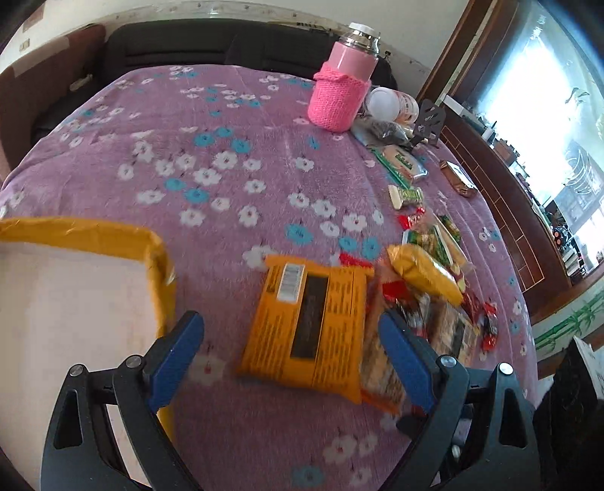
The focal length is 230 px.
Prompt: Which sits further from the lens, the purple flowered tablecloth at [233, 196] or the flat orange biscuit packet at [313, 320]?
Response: the purple flowered tablecloth

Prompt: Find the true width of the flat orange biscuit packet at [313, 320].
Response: 6.9 cm

